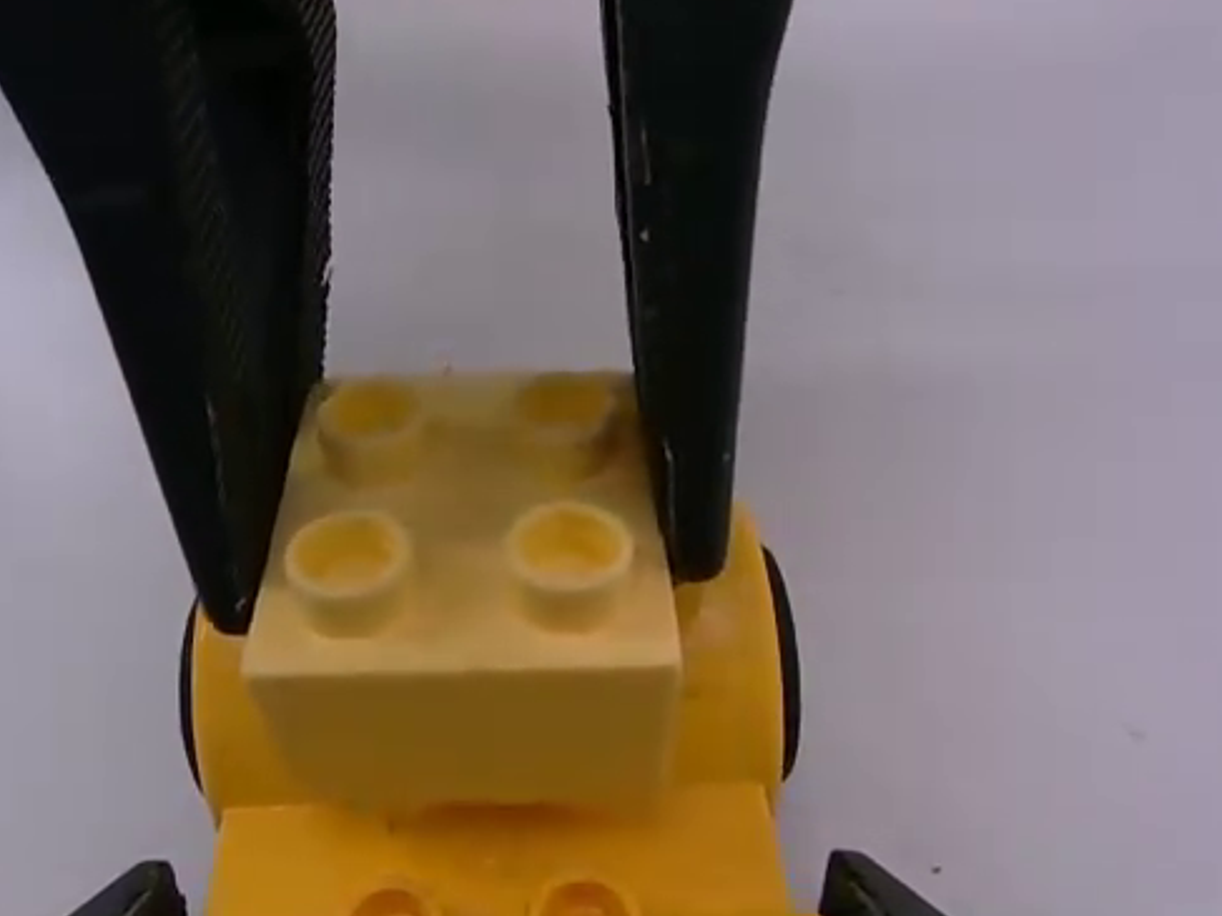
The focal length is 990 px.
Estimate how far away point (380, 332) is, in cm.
18.3
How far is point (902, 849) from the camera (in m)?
0.107
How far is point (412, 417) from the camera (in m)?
0.088
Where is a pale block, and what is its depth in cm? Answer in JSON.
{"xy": [465, 545], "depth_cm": 8.2}
